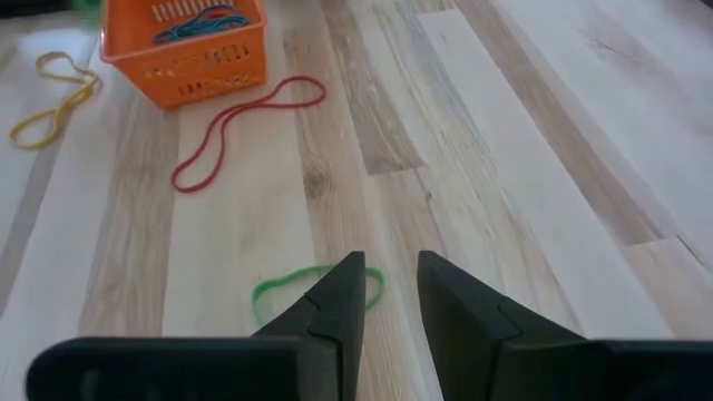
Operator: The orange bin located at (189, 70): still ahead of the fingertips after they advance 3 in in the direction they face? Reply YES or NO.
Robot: YES.
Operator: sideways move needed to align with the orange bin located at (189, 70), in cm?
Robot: It's 13.9 cm to the left.
